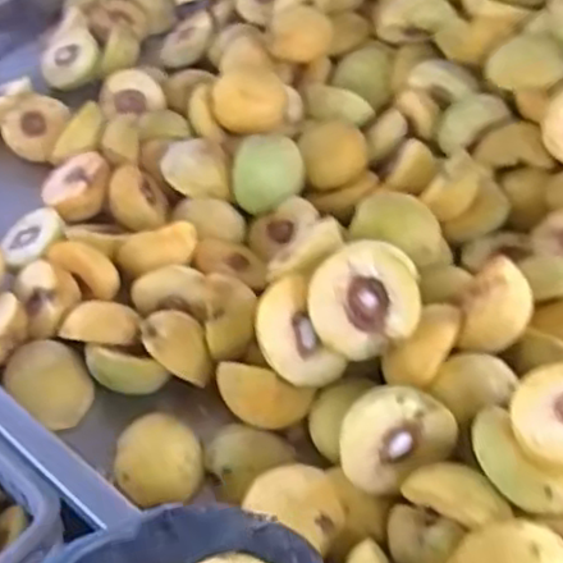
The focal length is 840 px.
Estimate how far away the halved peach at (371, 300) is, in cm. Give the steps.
Opposite edges: (363, 239), (363, 360)
True size ~ 7.1 cm
Apparent size = 360 - 239 = 121 px
Distance from the camera = focal length * true size / apparent size = 840 * 7.1 / 121 = 49.3 cm
